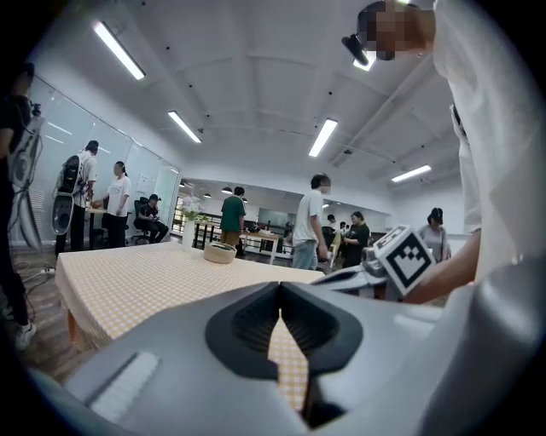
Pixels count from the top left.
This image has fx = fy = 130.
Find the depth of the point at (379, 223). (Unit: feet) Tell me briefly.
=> Looks like 15.3 feet.
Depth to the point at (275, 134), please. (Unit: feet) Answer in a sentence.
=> It's about 11.2 feet away.
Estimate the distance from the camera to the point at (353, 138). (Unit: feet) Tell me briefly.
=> 8.4 feet, roughly.
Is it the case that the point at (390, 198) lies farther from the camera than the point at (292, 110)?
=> yes
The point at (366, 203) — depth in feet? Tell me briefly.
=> Depth: 13.2 feet.
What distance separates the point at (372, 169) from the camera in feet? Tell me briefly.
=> 12.2 feet from the camera.
